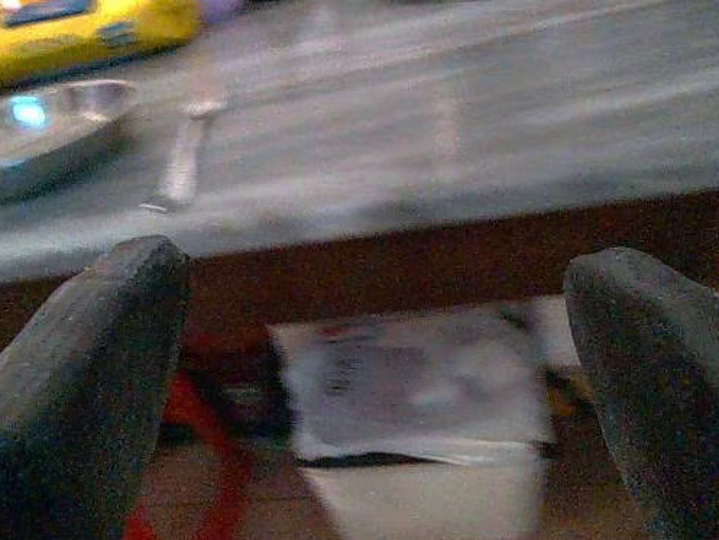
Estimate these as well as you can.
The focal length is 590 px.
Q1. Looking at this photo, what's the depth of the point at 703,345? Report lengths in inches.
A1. 2.8 inches

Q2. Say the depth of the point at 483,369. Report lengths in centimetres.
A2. 80.6 centimetres

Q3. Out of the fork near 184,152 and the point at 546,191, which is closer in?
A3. The point at 546,191

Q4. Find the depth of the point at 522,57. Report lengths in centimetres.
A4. 41.6 centimetres

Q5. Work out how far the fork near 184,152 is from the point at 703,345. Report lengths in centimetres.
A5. 35.8 centimetres

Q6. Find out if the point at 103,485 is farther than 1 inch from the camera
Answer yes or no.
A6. Yes

